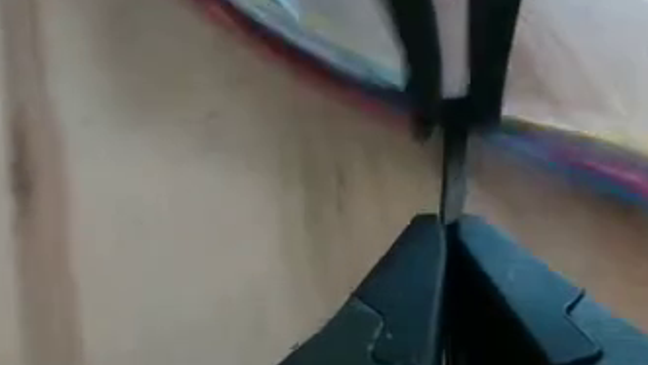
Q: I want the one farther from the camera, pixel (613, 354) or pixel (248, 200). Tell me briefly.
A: Pixel (248, 200).
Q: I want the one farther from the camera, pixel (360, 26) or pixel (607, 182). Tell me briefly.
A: Pixel (360, 26).
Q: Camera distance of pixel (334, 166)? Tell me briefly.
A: 12.9 cm or so.
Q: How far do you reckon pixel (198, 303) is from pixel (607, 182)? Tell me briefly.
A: 8.5 cm or so.
